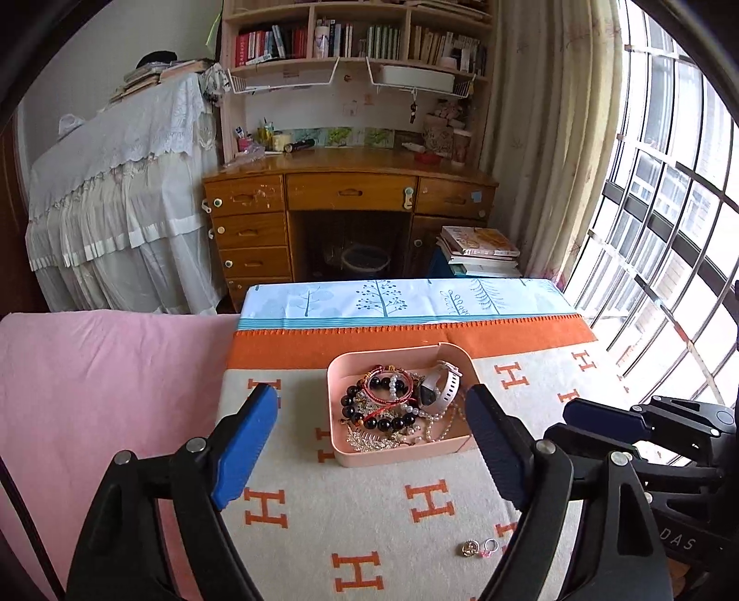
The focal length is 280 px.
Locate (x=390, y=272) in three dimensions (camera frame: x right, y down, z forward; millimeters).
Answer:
(115, -202, 1389)

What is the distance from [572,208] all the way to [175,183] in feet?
4.530

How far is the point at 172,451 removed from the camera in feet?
1.189

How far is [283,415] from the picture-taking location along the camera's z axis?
0.316 m

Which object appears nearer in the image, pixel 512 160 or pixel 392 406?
pixel 392 406

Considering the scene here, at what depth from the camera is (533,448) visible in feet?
0.231

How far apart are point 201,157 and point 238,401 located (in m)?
1.147

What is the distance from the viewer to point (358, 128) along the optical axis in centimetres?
125.7

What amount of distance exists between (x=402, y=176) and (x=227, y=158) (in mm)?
811

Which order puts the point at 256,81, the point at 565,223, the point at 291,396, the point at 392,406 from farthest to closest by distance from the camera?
1. the point at 256,81
2. the point at 565,223
3. the point at 291,396
4. the point at 392,406

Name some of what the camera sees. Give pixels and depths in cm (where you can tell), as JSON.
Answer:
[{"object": "barred window", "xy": [670, 230]}, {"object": "pink tray", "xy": [340, 446]}, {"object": "black bead bracelet", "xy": [371, 422]}, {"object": "pink bed", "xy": [93, 379]}, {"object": "wooden desk", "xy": [351, 193], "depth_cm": 99.3}, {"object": "white watch", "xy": [441, 382]}]

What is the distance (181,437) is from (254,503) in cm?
25.9

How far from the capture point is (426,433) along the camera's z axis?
11.97 inches

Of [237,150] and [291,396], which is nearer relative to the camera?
[291,396]

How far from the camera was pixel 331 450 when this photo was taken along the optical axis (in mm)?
289

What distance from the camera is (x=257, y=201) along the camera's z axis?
97.5 centimetres

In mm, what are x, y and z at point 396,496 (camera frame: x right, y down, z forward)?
(30, 190, 251)

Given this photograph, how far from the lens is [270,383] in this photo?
348 mm
